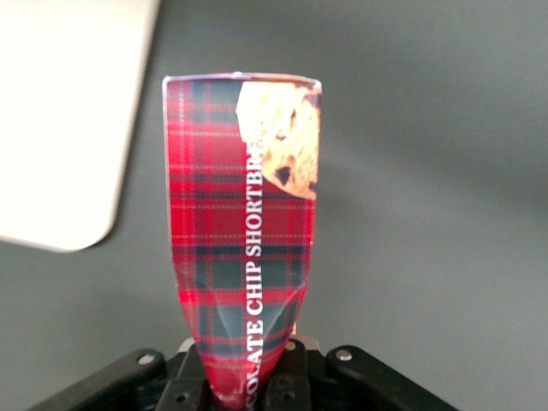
Tell me the distance between the spot at pixel (441, 348) and the spot near (243, 223). (Unit: centimeters) Just the number.
=> 33.1
Compare the depth of the spot at pixel (47, 321) and the spot near (243, 223). Which is farther?
=> spot at pixel (47, 321)
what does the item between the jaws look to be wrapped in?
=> It looks like a shiny, printed plastic wrapper.
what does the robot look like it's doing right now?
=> The gripper seems to be holding or picking up a packaged snack.
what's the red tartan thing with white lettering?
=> chocolate chip shortbread packet
If I'm looking through this camera, how far away is the spot at pixel (282, 128), in centimeters? Just the number.
=> 8.1
Which lies at a shorter distance from the camera: the spot at pixel (391, 145) or the spot at pixel (441, 348)?
=> spot at pixel (391, 145)
